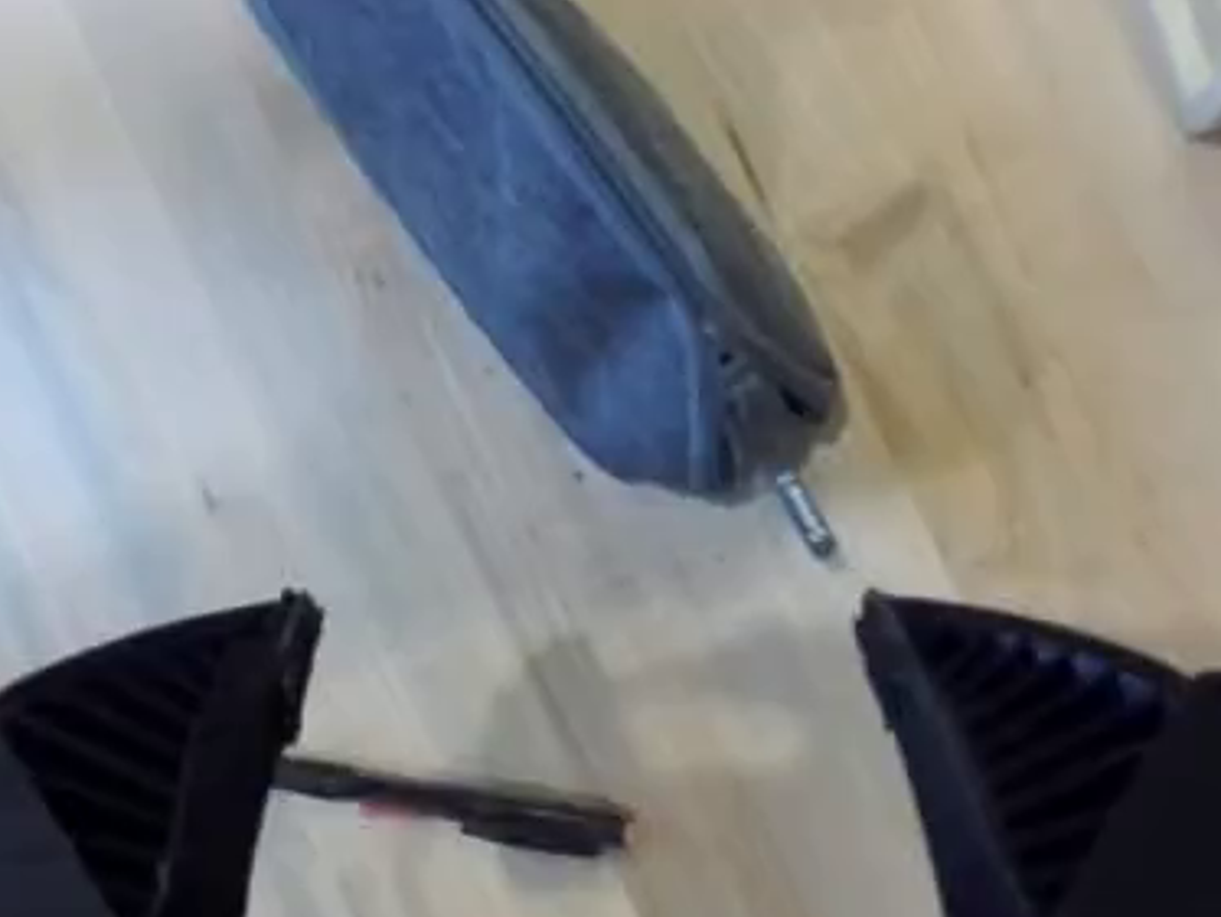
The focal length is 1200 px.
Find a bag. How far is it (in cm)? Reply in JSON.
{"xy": [615, 272], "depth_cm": 31.4}
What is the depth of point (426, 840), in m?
0.404
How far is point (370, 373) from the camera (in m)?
0.405
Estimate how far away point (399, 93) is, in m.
0.344
